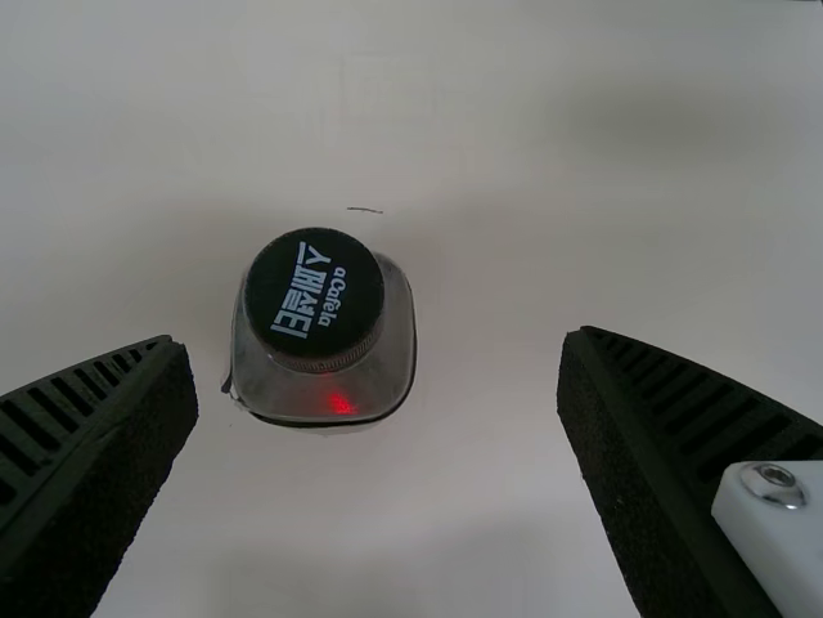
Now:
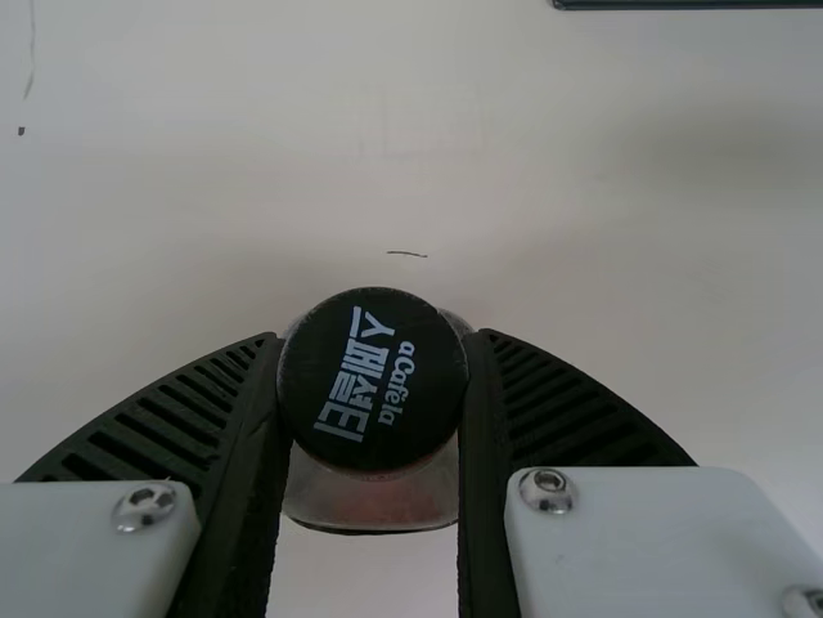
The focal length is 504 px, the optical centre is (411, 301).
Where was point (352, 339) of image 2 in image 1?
[299, 265]
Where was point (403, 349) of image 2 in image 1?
[337, 272]
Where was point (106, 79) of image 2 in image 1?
[52, 42]
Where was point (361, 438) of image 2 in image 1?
[306, 335]
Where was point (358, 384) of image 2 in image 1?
[303, 297]
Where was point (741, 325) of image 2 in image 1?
[631, 277]
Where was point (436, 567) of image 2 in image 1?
[374, 480]
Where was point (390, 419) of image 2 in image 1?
[327, 322]
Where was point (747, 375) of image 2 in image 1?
[634, 319]
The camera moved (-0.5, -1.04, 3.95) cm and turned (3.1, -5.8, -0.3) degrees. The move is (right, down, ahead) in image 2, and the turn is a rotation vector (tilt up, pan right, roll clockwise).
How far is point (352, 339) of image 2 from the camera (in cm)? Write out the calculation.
Same point in image 1: (299, 265)
Lens distortion: small
With the camera's turn undone = (299, 265) rotated by (-3.1, 5.8, 0.3) degrees = (352, 292)
Disparity in y = 292 - 339 = -47 px
Pixels from centre = 292 - 301 = -9 px
Depth = (focal length × move down - pixels from centre × move ahead) / disparity = (504 × (-1.04) - (-9) × 3.95) / (-47) = (-524.16 - (-35.55)) / (-47) = -488.61 / (-47) = 10.4 cm
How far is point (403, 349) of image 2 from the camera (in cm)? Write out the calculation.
Same point in image 1: (337, 272)
Lens distortion: small
With the camera's turn undone = (337, 272) rotated by (-3.1, 5.8, 0.3) degrees = (389, 299)
Disparity in y = 299 - 349 = -50 px
Pixels from centre = 299 - 301 = -2 px
Depth = (focal length × move down - pixels from centre × move ahead) / disparity = (504 × (-1.04) - (-2) × 3.95) / (-50) = (-524.16 - (-7.9)) / (-50) = -516.26 / (-50) = 10.3 cm
